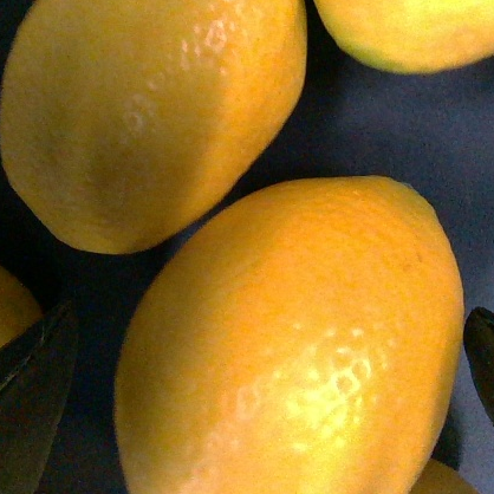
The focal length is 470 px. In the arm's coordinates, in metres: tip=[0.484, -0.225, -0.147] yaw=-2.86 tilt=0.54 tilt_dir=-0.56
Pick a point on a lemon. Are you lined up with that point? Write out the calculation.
Lemon: pixel (291, 340)
Going straight down, the gripper lands at: (269, 321)
Offset right in the picture ≈ 0.011 m
Offset up in the picture ≈ 0.007 m (measured in the arm's xy plane; from this camera angle, the point appears below the landing spot)
Picture right, in the arm's axes = (cos(yaw), sin(yaw)) = (cos(-2.86), sin(-2.86)) = (-0.961, -0.278)
Picture up, in the arm's axes = (-sin(yaw), cos(yaw)) = (0.278, -0.961)
Move = offset right × picture right + offset up × picture up = 0.011 × (-0.961, -0.278) + 0.007 × (0.278, -0.961) = (-0.009, -0.010) m
Goal = tip + move = (0.484, -0.225) + (-0.009, -0.010) = (0.475, -0.235) m
Length of the move = √((-0.009)² + (-0.010)²) = 0.013 m
Lined up (within 0.02 m)? 0.013 < 0.02, so yes
